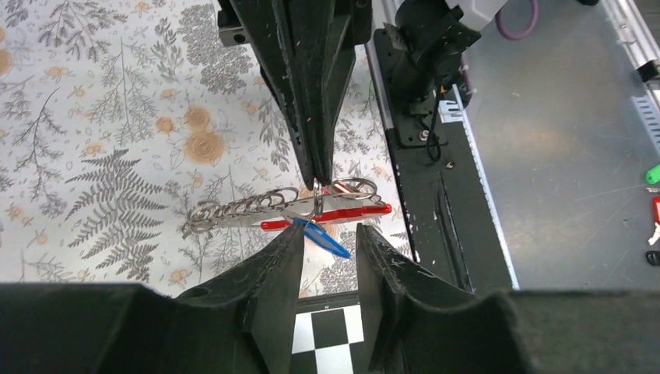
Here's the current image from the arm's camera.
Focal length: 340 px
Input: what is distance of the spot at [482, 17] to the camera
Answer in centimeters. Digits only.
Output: 34.2
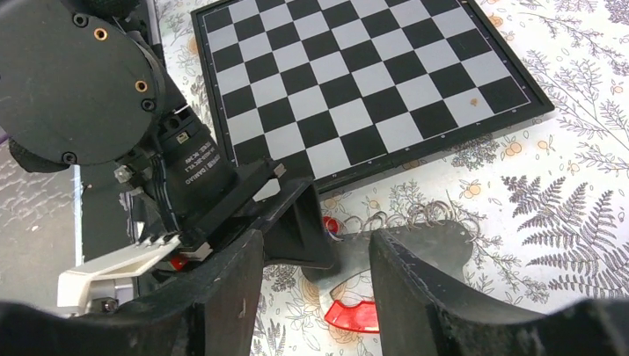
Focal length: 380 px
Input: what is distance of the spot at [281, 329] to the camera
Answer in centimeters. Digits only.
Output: 32.8
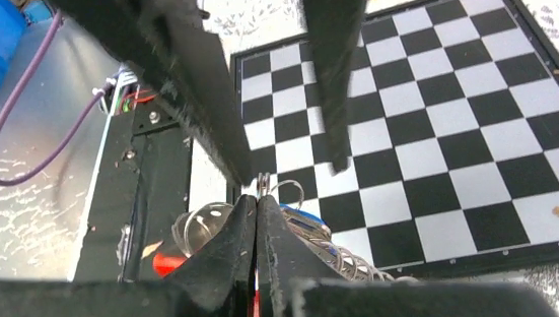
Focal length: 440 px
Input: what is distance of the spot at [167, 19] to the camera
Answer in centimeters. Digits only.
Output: 11.7
